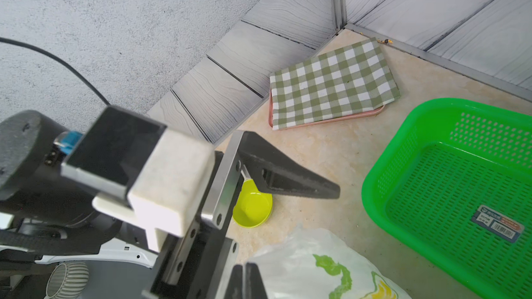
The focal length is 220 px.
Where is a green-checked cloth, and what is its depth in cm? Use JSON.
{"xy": [344, 83], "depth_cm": 59.4}
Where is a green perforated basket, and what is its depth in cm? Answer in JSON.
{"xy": [468, 155], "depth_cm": 41.5}
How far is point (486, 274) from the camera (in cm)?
33.8
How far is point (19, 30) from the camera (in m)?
0.38
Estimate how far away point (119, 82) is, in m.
0.52
